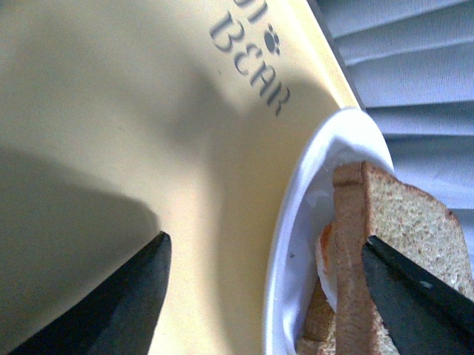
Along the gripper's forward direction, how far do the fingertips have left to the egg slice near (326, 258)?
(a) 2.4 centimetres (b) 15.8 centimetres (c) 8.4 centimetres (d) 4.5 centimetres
(d) 4.5 centimetres
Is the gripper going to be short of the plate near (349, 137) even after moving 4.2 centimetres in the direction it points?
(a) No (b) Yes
(b) Yes
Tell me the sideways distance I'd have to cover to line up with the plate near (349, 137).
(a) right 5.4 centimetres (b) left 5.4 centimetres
(a) right 5.4 centimetres
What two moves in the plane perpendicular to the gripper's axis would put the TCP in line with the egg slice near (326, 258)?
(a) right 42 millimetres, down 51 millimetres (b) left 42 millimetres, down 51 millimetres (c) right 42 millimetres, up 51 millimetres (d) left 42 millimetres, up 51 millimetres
(a) right 42 millimetres, down 51 millimetres
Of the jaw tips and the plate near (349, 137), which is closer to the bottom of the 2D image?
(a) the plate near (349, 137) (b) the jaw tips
(b) the jaw tips
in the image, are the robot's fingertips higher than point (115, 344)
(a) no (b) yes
(b) yes
